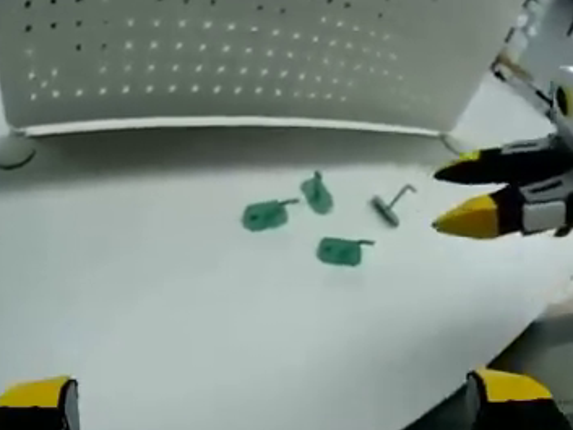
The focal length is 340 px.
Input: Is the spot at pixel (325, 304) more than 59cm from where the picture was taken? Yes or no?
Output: No
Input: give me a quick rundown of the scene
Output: A white tabletop has a few small green pieces with thin stems on it, plus a grey piece with a bent metal hook. A white perforated panel stands behind them. Black and yellow gripper fingers show at the right and in the bottom corners.
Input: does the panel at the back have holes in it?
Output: Yes, lots of small holes.
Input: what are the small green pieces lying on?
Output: The white tabletop.
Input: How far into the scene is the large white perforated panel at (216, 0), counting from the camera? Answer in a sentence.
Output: It's 28.6cm away.
